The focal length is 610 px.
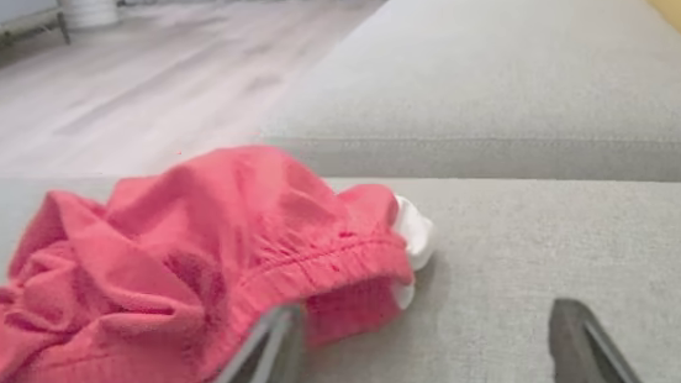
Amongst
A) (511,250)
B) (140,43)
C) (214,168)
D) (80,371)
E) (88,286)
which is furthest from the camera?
(140,43)

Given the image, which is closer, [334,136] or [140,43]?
[334,136]

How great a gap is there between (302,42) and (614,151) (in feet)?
7.578

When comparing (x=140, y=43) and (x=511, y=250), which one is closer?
(x=511, y=250)

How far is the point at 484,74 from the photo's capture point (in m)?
0.693

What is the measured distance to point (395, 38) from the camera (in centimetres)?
88.1

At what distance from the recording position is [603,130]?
58.0 centimetres

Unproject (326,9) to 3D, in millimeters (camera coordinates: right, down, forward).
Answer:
(-65, -978, 3500)

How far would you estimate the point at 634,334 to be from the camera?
236mm

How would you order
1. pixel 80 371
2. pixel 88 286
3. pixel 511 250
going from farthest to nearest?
pixel 511 250, pixel 88 286, pixel 80 371

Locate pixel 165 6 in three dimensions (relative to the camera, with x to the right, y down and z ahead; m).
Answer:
(-1.048, -1.108, 4.044)

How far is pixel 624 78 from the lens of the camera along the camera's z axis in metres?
0.648

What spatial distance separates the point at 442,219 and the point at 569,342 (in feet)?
0.866

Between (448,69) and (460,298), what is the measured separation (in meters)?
0.490

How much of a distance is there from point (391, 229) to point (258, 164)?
63 mm

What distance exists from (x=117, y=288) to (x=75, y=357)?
0.083 ft

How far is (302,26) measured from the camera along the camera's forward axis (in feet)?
10.113

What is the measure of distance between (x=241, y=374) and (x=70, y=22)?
3663 millimetres

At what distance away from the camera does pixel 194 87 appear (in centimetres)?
224.2

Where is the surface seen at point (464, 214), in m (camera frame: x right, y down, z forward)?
(0.074, 0.013, 0.358)

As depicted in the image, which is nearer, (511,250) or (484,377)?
(484,377)

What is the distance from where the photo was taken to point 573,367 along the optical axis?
87mm

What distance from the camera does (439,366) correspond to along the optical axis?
23.3 centimetres
